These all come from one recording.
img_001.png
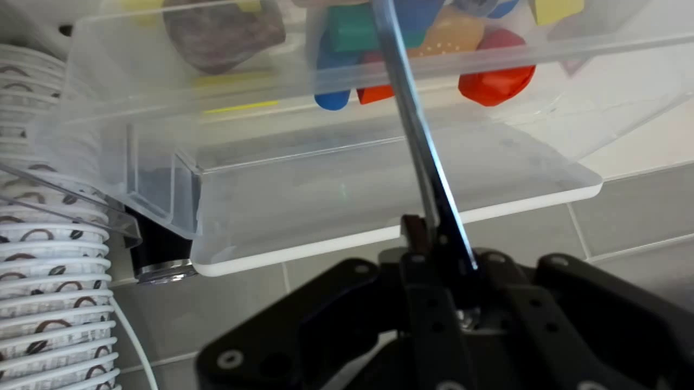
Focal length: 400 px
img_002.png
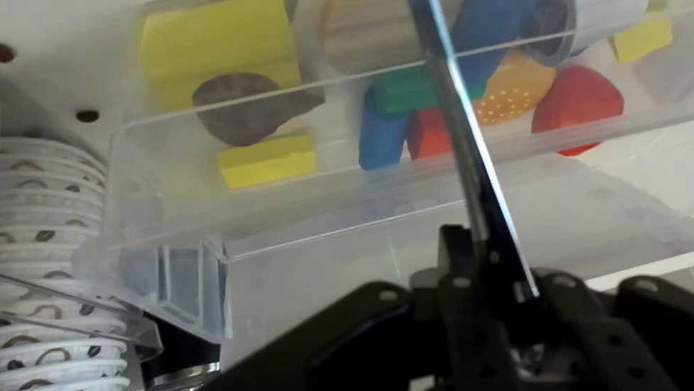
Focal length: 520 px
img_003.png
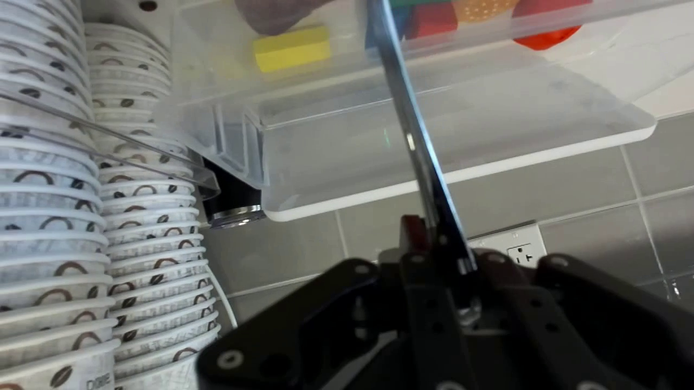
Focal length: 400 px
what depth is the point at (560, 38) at The depth is 32 cm.
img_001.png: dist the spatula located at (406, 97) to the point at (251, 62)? That's roughly 17 cm.
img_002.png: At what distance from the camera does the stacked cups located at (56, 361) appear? I'd estimate 24 cm.
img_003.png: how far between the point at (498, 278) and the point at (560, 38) Around 28 cm.
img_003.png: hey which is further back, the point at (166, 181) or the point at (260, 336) It's the point at (166, 181).
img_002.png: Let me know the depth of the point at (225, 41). It's roughly 22 cm from the lens.
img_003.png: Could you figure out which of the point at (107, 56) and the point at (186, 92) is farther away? Looks like the point at (107, 56).
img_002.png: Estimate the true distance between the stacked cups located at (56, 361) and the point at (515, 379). It's about 23 cm.
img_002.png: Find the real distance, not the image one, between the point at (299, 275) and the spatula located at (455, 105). approx 26 cm
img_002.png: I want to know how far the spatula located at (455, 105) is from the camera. It's roughly 14 cm from the lens.
